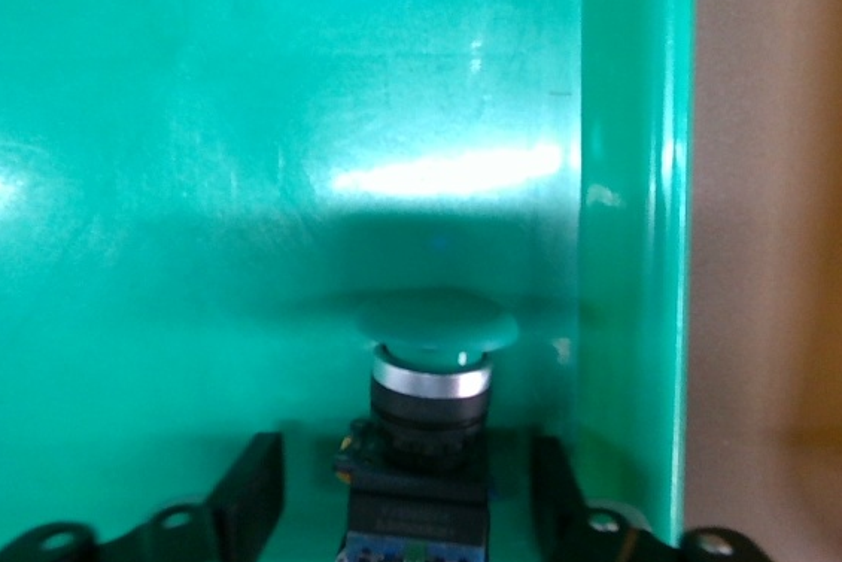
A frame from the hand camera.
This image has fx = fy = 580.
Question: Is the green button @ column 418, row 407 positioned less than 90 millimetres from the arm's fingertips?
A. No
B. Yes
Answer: B

